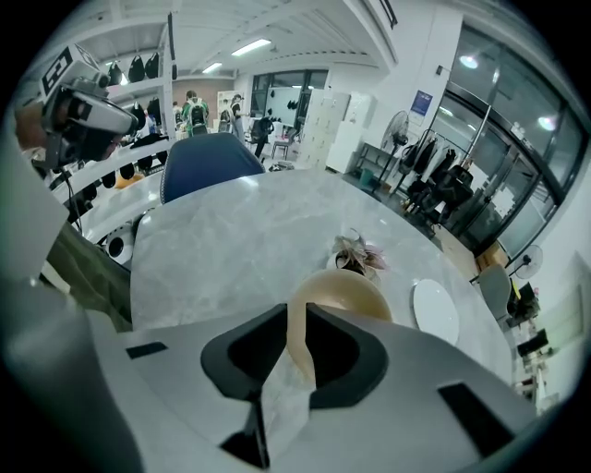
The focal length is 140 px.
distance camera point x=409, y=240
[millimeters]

It's about 327 mm away.

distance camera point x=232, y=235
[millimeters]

It's about 242 mm away.

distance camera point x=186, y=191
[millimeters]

It's about 437 mm away.

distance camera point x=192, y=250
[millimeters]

It's about 204 mm away.

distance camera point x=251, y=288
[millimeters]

It's about 185 mm away.

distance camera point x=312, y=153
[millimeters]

It's about 2977 mm away.

